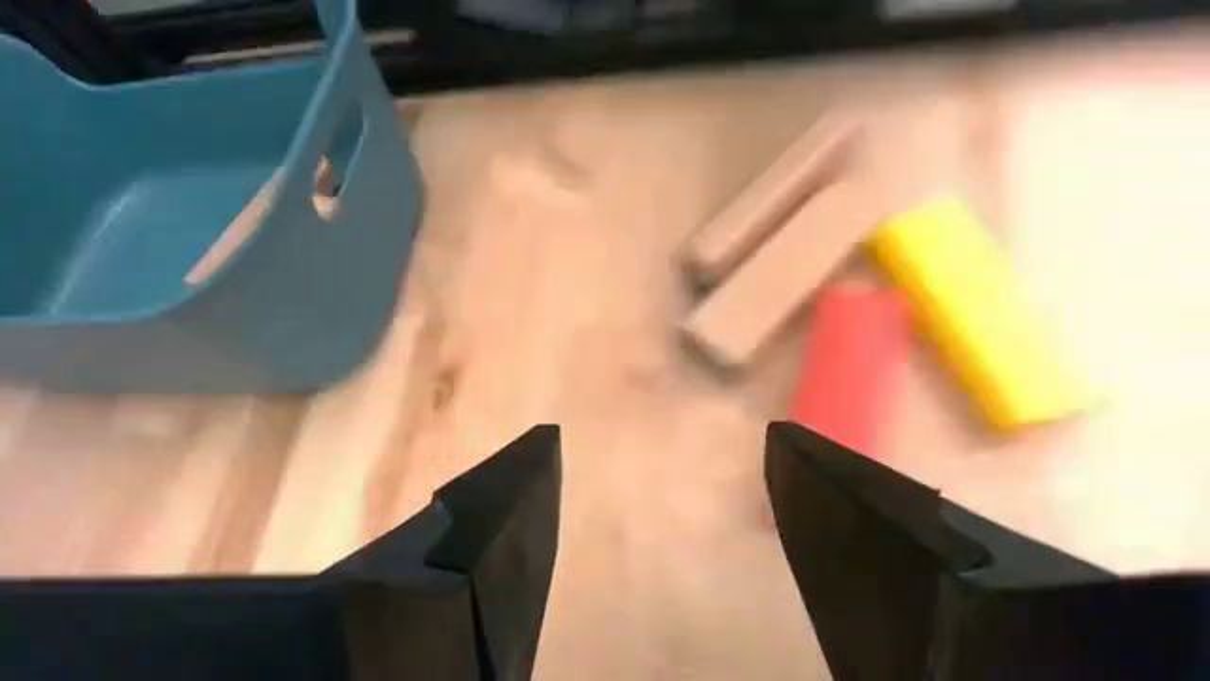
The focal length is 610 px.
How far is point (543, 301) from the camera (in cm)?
22.9
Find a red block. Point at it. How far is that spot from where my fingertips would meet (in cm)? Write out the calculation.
Where the fingertips would meet: at (666, 446), depth ≈ 10.9 cm
Red block: at (846, 364), depth ≈ 17.7 cm
Ahead = object depth - fingertip depth = 17.7 - 10.9 = 6.8 cm
Right of the fingertips ≈ 5.9 cm
Down from the fingertips ≈ -1.2 cm
Straight-line distance = sqrt(ahead^2 + right^2 + down^2) = sqrt(6.8^2 + 5.9^2 + (-1.2)^2) = 9.1 cm
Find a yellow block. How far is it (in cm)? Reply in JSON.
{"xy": [974, 311], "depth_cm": 17.8}
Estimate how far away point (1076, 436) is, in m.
0.168
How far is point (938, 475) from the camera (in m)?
0.171
